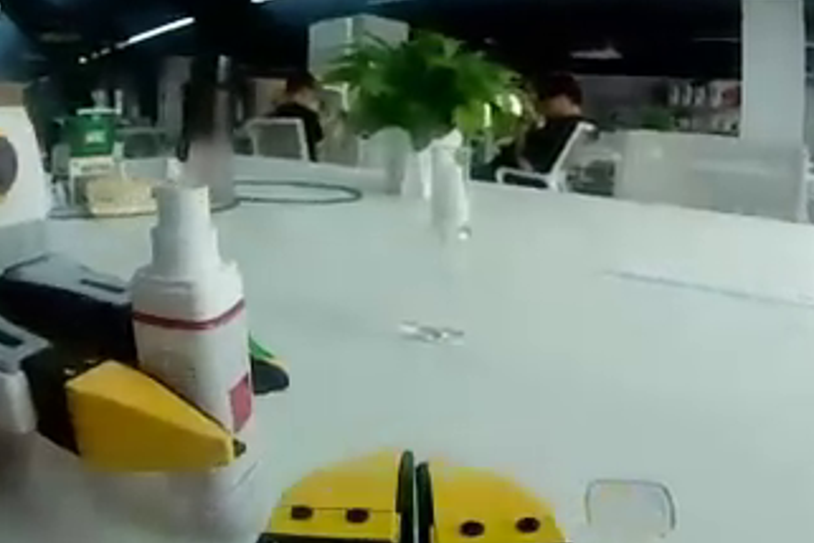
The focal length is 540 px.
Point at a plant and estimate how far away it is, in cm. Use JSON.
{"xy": [427, 87], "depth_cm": 93.3}
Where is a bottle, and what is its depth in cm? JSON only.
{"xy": [191, 333], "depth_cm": 13.0}
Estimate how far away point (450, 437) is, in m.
0.22
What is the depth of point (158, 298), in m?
0.13
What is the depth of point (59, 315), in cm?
16.6
